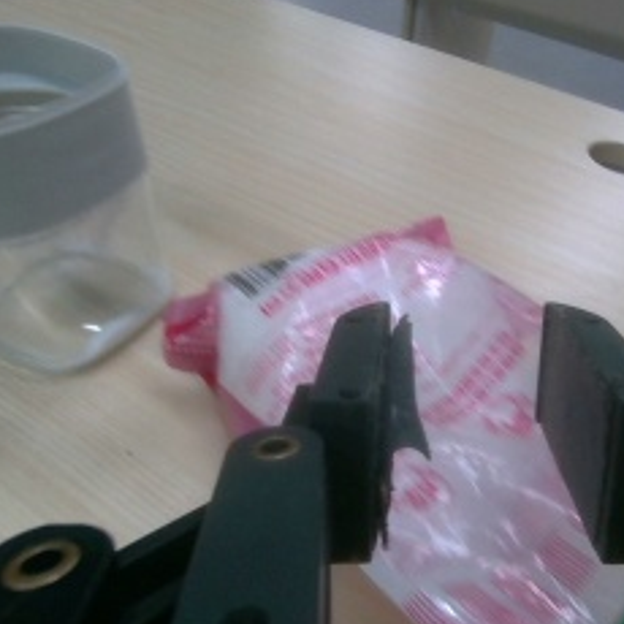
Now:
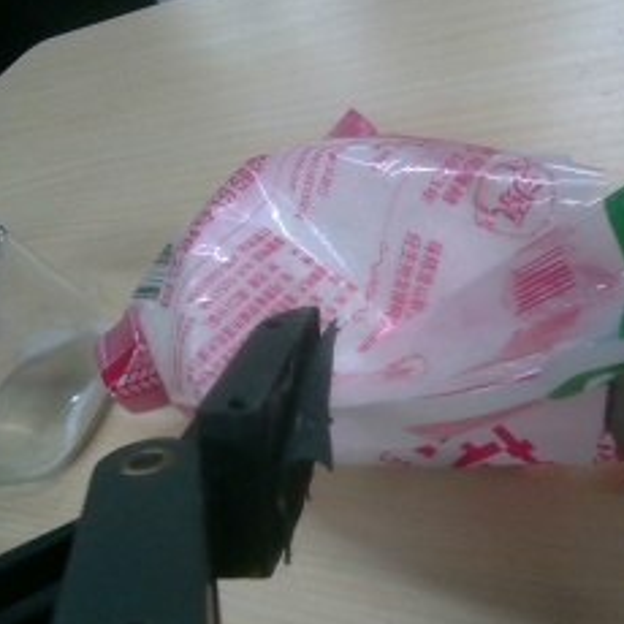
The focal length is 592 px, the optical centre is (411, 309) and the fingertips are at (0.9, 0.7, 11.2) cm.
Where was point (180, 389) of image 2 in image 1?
[252, 388]
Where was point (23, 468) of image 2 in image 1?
[22, 352]
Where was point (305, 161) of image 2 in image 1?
[427, 258]
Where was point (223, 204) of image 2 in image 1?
[348, 263]
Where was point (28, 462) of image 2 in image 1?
[31, 349]
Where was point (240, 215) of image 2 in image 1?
[359, 276]
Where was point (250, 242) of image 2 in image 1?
[358, 299]
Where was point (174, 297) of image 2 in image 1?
[281, 314]
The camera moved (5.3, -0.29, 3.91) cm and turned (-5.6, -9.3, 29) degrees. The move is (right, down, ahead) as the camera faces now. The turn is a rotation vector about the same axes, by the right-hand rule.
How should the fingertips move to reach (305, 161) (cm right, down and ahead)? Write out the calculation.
Same point in image 1: (427, 258)
Lens distortion: small
With the camera's turn undone = (427, 258) rotated by (5.6, 9.3, -29) degrees = (479, 175)
Shift in x = 479 - 305 = 174 px
Pixels from centre = 479 - 411 = 68 px
Depth = (focal length · move right - pixels from centre · move ahead) / shift = (592 · 5.3 - 68 · 3.91) / 174 = (3137.6 - 265.88) / 174 = 2871.72 / 174 = 16.5 cm
Right of the camera = (x - centre x) · depth / focal length = (305 - 411) · 16.5 / 592 = -3.0 cm
Down from the camera = (y - centre y) · depth / focal length = (161 - 309) · 16.5 / 592 = -4.1 cm
Offset = (right, down, depth) - fingertips = (-3.0, -4.1, 16.5) - (0.9, 0.7, 11.2) = (-3.9, -4.8, 5.3) cm
Between the fingers? no
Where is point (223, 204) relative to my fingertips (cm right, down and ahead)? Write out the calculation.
Same point in image 1: (348, 263)
Lens distortion: small
With the camera's turn undone = (348, 263) rotated by (5.6, 9.3, -29) degrees = (411, 220)
Shift in x = 411 - 223 = 188 px
Pixels from centre = 411 - 411 = 0 px
Depth = (focal length · move right - pixels from centre · move ahead) / shift = (592 · 5.3 - 0 · 3.91) / 188 = (3137.6 - 0) / 188 = 3137.6 / 188 = 16.7 cm
Right of the camera = (x - centre x) · depth / focal length = (223 - 411) · 16.7 / 592 = -5.3 cm
Down from the camera = (y - centre y) · depth / focal length = (204 - 309) · 16.7 / 592 = -3.0 cm
Offset = (right, down, depth) - fingertips = (-5.3, -3.0, 16.7) - (0.9, 0.7, 11.2) = (-6.2, -3.7, 5.5) cm
Between the fingers? no
